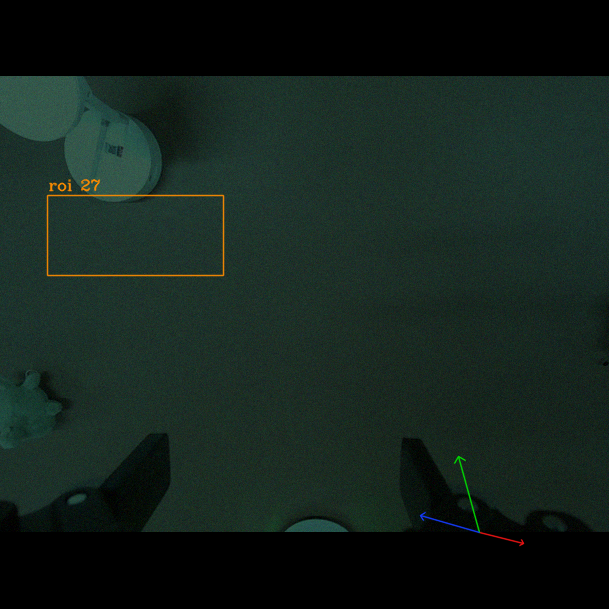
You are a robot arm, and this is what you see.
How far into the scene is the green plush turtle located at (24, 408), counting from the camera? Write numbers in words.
sixty-three centimetres
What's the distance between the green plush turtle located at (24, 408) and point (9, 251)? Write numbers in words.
twenty-five centimetres
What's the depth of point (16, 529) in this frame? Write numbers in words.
ten centimetres
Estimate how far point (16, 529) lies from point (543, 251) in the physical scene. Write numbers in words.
sixty-four centimetres
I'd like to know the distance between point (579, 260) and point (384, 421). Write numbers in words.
thirty-eight centimetres
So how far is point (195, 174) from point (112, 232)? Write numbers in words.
fifteen centimetres
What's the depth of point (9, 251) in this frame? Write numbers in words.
sixty centimetres
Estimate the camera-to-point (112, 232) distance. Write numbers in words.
fifty-nine centimetres
